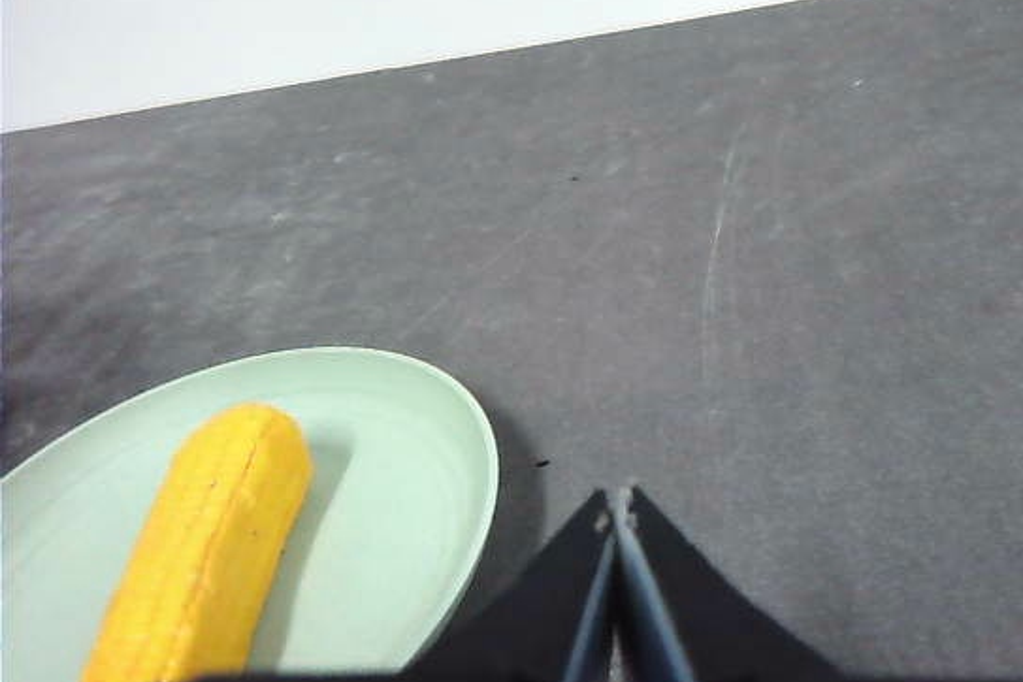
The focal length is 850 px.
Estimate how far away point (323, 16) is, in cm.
71.8
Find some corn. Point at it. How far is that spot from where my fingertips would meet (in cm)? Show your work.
Where the fingertips would meet: pixel (617, 509), depth ≈ 13.4 cm
Corn: pixel (198, 556), depth ≈ 24.8 cm
Forward = object depth − fingertip depth = 24.8 − 13.4 = 11.4 cm
Right of the fingertips ≈ -12.2 cm
Down from the fingertips ≈ 3.5 cm
Distance = √(forward² + right² + down²) = √(11.4² + (-12.2)² + 3.5²) = 17.1 cm
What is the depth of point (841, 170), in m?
0.46
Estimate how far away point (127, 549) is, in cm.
30.4
